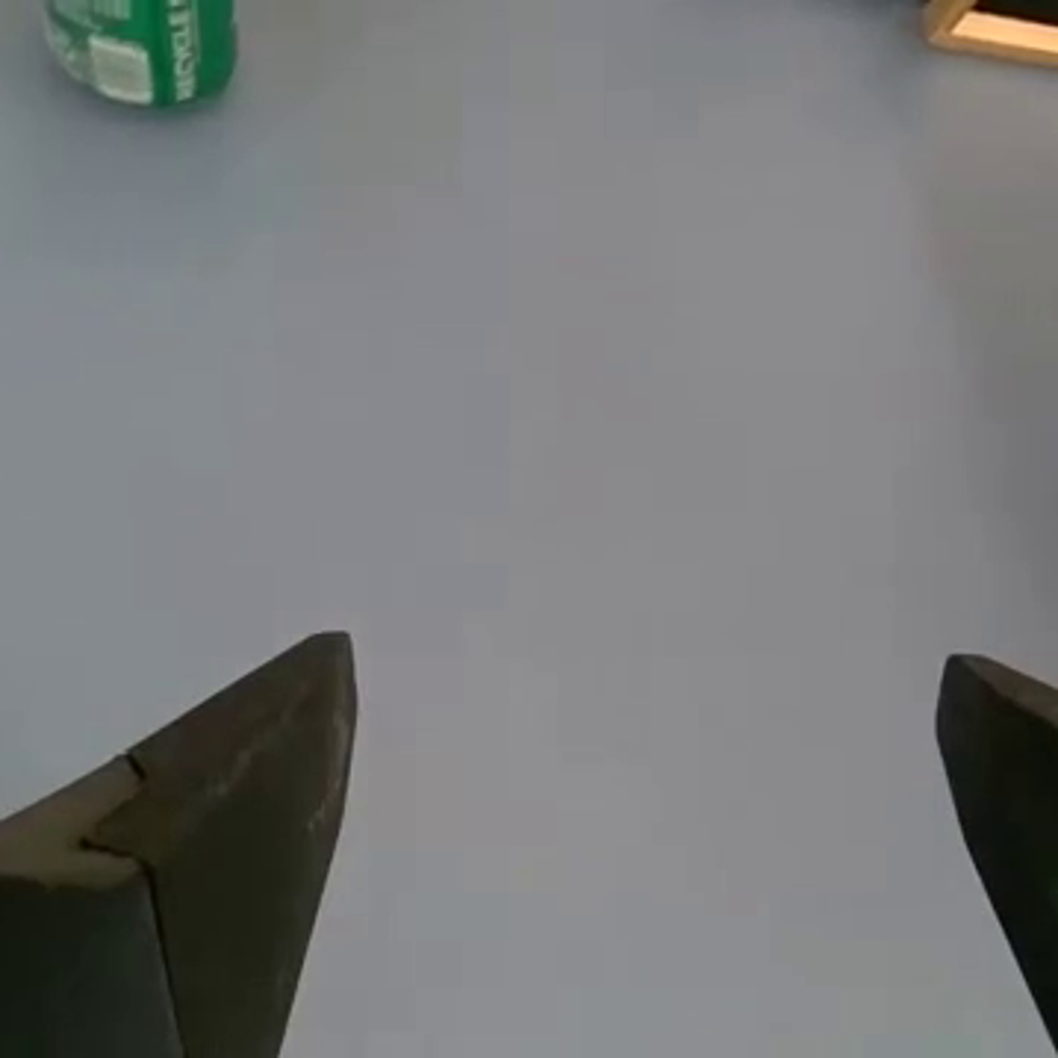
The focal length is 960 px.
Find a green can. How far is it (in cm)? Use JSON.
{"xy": [148, 45], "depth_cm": 31.9}
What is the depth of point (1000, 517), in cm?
40.8
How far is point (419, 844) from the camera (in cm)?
29.3
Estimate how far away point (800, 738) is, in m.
0.343
